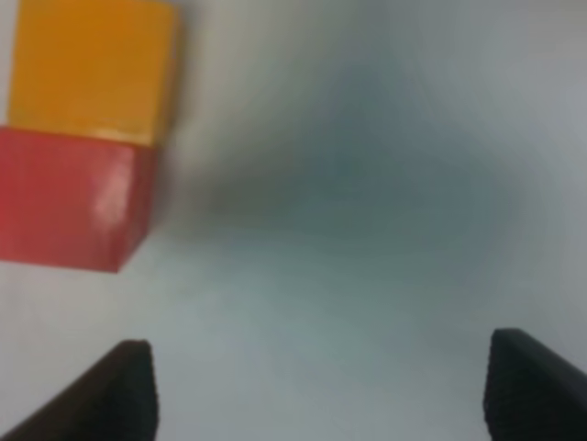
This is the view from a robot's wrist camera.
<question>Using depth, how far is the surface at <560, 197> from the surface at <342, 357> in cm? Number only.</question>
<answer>9.8</answer>
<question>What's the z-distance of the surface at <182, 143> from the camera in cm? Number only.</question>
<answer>18.7</answer>
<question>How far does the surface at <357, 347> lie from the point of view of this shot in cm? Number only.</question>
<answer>20.6</answer>
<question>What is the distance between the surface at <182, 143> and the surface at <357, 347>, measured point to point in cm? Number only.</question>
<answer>9.7</answer>
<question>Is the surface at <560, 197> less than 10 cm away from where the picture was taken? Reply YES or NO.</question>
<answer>NO</answer>
